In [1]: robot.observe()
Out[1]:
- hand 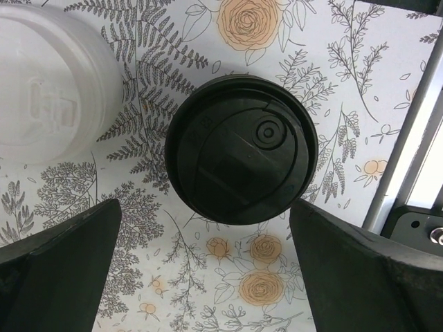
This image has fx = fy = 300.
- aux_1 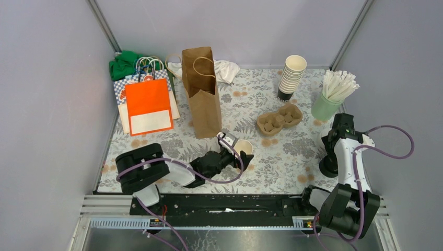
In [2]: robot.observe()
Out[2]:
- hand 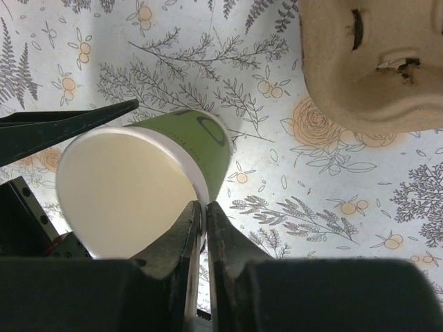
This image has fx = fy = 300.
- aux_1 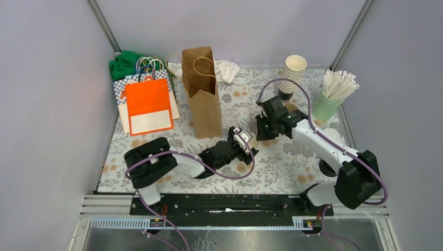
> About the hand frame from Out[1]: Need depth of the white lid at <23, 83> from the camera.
151mm
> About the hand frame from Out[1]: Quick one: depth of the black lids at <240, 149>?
161mm
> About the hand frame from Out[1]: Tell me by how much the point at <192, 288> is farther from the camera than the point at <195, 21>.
69mm
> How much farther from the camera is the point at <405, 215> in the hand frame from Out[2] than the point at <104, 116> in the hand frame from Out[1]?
67mm
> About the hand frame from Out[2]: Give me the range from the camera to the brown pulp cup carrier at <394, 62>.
181mm
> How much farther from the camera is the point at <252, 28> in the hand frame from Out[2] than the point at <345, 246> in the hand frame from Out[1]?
121mm
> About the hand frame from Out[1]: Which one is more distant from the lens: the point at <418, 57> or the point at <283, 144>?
the point at <418, 57>
